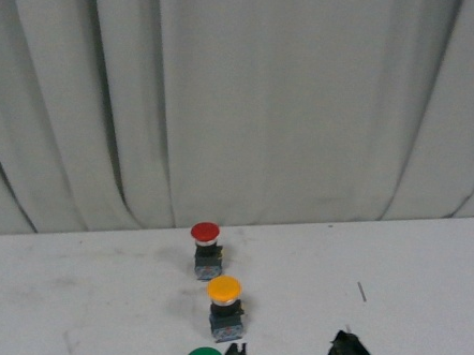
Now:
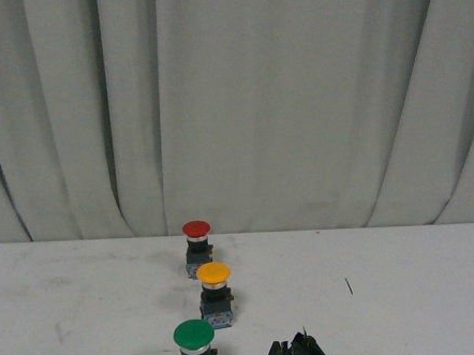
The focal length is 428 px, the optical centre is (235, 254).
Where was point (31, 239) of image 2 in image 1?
[35, 231]
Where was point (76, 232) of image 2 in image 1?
[81, 223]
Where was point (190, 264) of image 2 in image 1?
[198, 266]
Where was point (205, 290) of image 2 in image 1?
[215, 305]
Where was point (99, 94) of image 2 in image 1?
[99, 88]
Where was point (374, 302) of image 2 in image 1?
[388, 312]
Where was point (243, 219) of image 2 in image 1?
[254, 212]
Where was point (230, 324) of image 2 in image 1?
[240, 336]
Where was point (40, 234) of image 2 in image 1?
[44, 225]
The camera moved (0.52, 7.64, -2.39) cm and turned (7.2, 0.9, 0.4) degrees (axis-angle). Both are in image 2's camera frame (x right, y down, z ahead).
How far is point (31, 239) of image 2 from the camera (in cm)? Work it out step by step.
Same point in image 1: (35, 231)
Lens distortion: small
With the camera's turn undone = (35, 231) rotated by (-7.2, -0.9, -0.4) degrees = (26, 286)
Disparity in y = 286 − 239 = 47 px
Pixels from centre = 286 − 254 = 32 px
Depth = (focal length × move down − pixels from centre × move ahead) / disparity = (428 × 7.64 − 32 × (-2.39)) / 47 = (3269.92 − (-76.48)) / 47 = 3346.4 / 47 = 71.2 cm
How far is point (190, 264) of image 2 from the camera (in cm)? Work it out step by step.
Same point in image 1: (198, 266)
Lens distortion: small
With the camera's turn undone = (198, 266) rotated by (-7.2, -0.9, -0.4) degrees = (191, 321)
Disparity in y = 321 − 264 = 57 px
Pixels from centre = 321 − 254 = 67 px
Depth = (focal length × move down − pixels from centre × move ahead) / disparity = (428 × 7.64 − 67 × (-2.39)) / 57 = (3269.92 − (-160.13)) / 57 = 3430.05 / 57 = 60.2 cm
